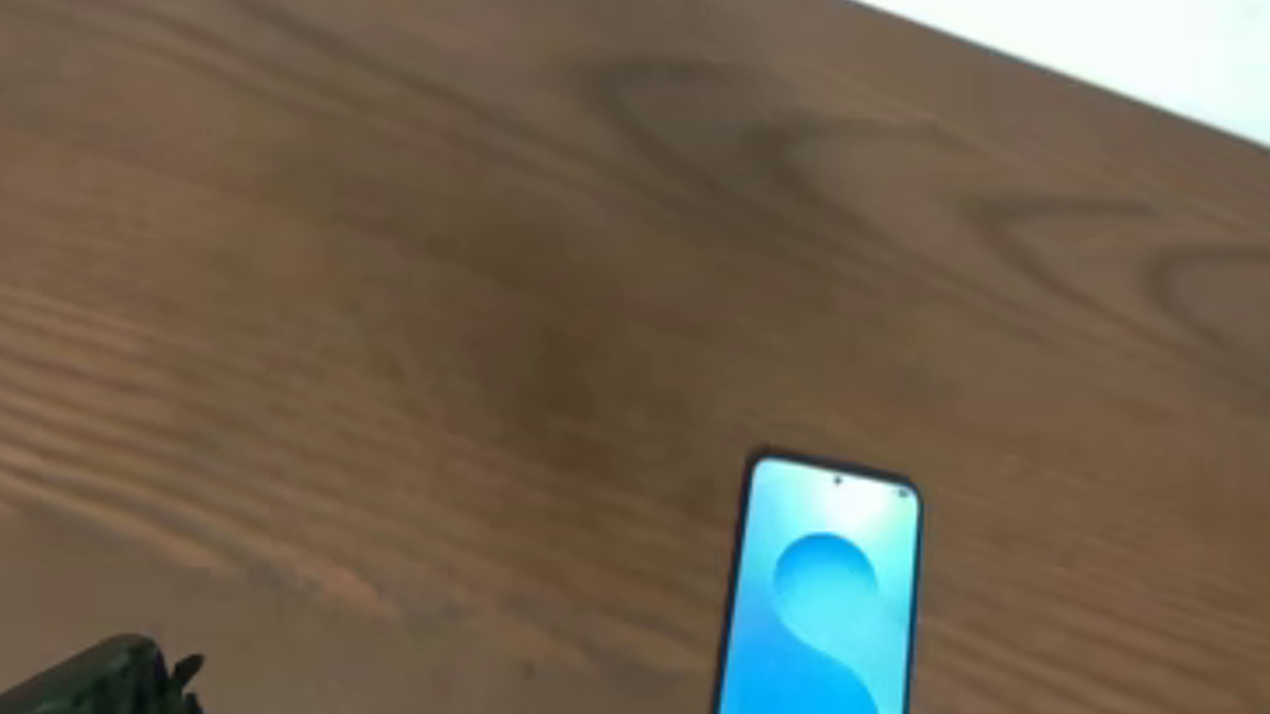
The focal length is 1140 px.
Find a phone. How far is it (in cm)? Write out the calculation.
Position in the image: (820, 631)
Edge pixels: (720, 662), (907, 686)
Span in pixels = √((907 - 720)² + (686 - 662)²) = 189 px
True span ≈ 7.5 cm
Distance from the camera = focal length · true span / span in pixels = 1140 · 7.5 / 189 = 45.2 cm
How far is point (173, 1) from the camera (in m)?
0.50
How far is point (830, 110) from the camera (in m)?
0.56
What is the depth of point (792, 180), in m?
0.54
